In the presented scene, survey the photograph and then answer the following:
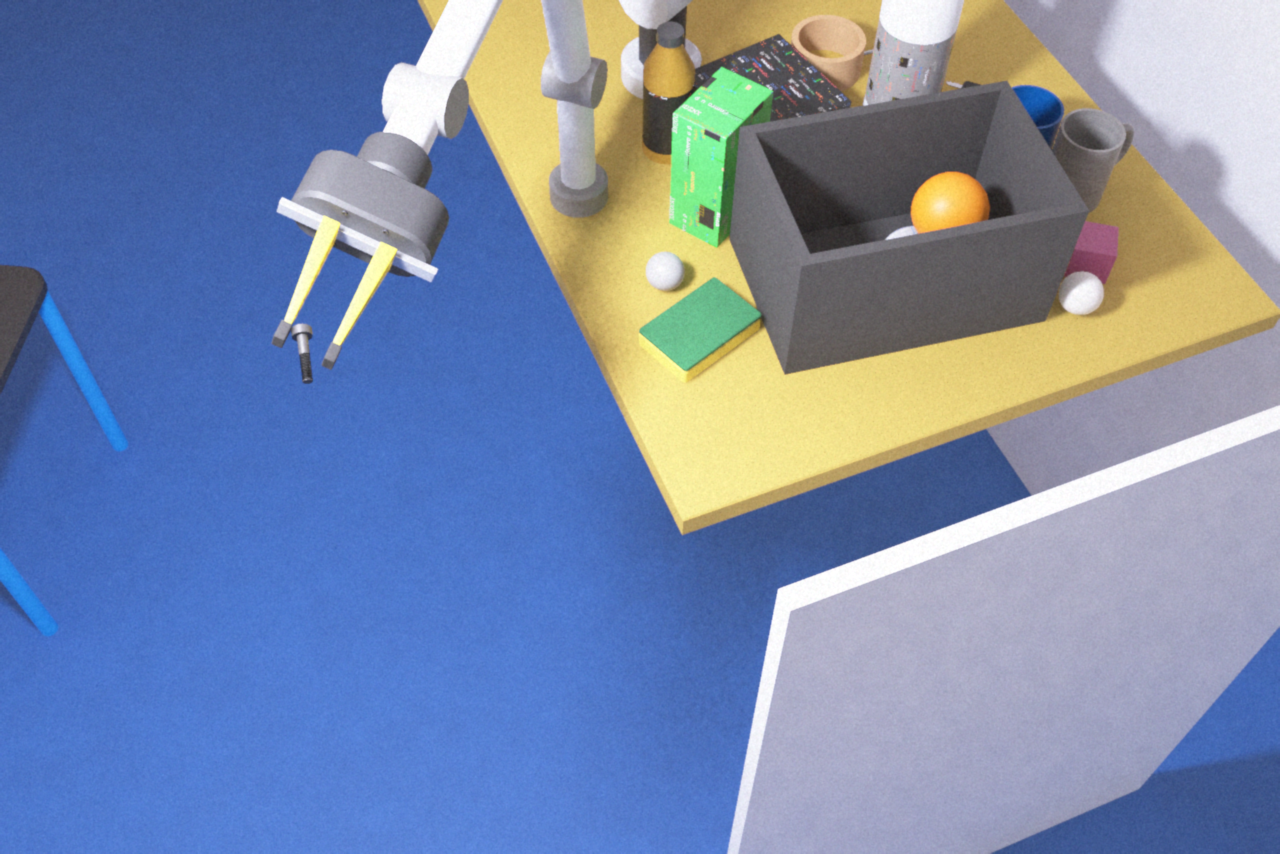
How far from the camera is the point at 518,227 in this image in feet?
9.252

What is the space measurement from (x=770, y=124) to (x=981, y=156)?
0.893ft

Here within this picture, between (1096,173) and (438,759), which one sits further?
(438,759)

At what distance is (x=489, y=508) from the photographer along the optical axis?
2.416m

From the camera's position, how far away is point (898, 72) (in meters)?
1.534

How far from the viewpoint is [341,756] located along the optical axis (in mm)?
2143

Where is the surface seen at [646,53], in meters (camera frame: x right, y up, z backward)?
(0.008, 0.455, -1.634)

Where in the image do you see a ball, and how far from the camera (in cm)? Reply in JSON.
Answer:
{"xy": [1081, 293], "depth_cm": 143.6}

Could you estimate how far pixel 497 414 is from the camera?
253.8 centimetres

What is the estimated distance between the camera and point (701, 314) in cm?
143.3

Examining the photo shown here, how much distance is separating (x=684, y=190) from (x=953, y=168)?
30.6 cm

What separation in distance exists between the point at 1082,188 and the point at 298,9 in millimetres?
2284

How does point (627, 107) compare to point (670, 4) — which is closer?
point (670, 4)

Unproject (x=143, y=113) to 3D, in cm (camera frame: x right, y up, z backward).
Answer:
(-111.6, 70.5, -301.4)

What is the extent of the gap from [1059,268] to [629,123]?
55.4 centimetres

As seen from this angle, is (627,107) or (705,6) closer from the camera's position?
(627,107)

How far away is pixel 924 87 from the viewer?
1547 millimetres

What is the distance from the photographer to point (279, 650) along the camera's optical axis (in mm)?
2250
